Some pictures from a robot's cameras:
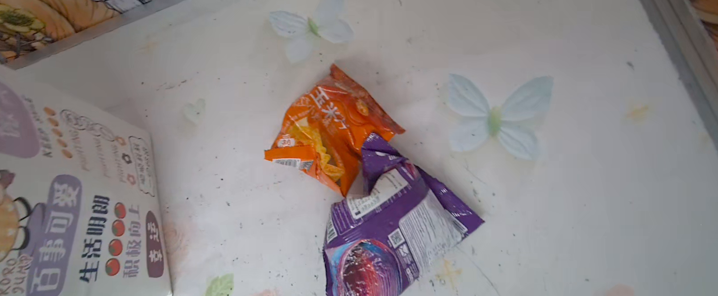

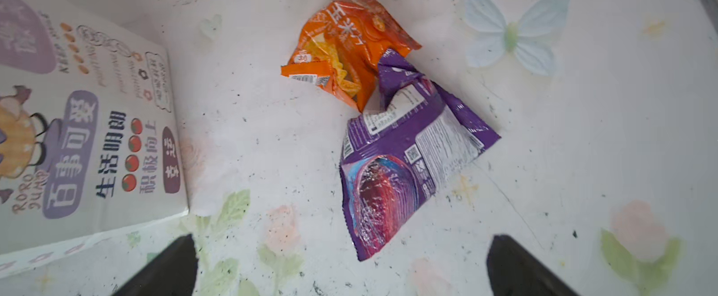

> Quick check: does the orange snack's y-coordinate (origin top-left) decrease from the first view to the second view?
yes
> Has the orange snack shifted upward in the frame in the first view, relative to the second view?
no
